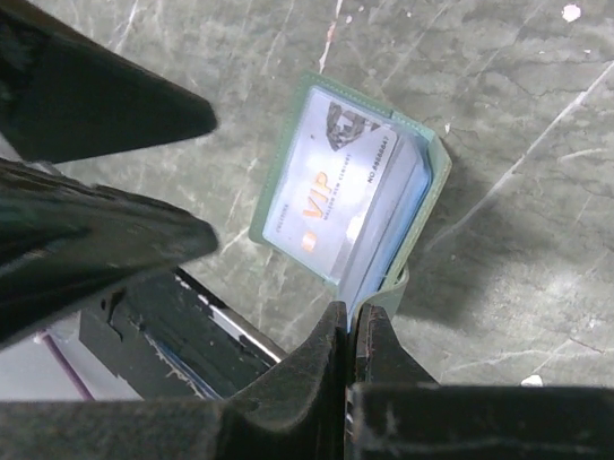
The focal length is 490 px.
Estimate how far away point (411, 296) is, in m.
0.25
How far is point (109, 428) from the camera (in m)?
0.03
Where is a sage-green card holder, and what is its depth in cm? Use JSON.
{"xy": [355, 182], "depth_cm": 25.5}
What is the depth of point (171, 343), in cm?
36.9
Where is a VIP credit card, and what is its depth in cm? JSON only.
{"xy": [345, 146], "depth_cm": 25.5}
